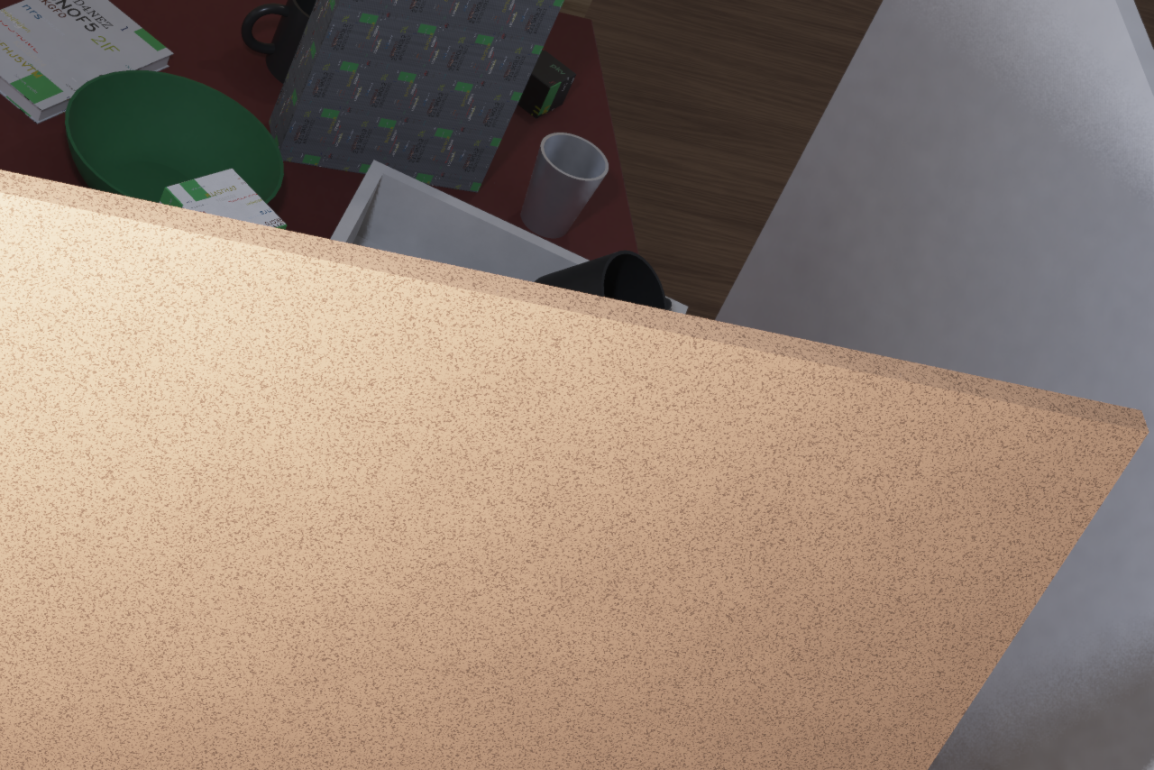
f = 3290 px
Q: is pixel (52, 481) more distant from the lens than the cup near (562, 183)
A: no
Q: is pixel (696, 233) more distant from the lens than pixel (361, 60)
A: yes
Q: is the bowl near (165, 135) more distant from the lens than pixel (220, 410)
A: yes
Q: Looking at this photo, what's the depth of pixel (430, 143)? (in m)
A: 2.94 m
